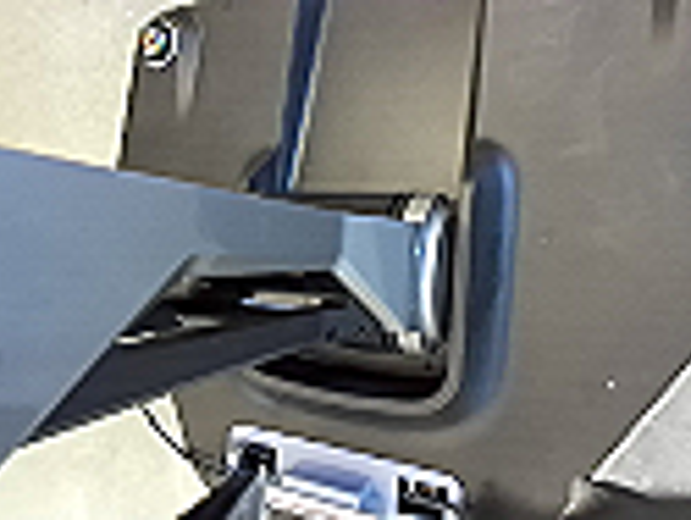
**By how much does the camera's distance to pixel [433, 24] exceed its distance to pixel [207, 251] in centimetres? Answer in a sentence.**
Pixel [433, 24] sits deeper in the scene than pixel [207, 251], by 29.8 cm.

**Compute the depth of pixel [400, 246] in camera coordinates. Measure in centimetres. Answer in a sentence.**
The distance from the camera to pixel [400, 246] is 32.2 cm.

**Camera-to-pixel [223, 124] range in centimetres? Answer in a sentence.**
Relative to the camera, pixel [223, 124] sits at a depth of 52.7 cm.

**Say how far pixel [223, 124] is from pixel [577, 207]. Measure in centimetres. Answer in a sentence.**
In the real scene, pixel [223, 124] and pixel [577, 207] are separated by 35.5 cm, point to point.

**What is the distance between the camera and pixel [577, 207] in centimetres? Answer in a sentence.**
Pixel [577, 207] lies at roughly 36.3 cm from the camera.

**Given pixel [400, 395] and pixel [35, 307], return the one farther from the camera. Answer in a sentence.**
Given pixel [400, 395] and pixel [35, 307], the farther one from the lens is pixel [400, 395].

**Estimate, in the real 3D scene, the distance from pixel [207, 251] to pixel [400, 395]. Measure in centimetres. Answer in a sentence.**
From pixel [207, 251] to pixel [400, 395] it is 25.1 cm.

